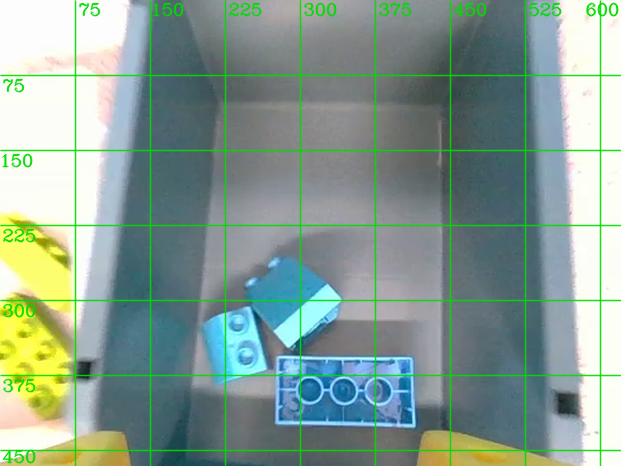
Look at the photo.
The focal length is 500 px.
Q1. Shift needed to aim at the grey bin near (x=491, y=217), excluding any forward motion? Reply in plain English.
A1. The lateral and vertical move bringing the gripper in line with the grey bin near (x=491, y=217) is 8.8 centimetres right and 0.5 centimetres up.

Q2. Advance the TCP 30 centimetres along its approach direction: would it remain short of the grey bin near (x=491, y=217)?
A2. No

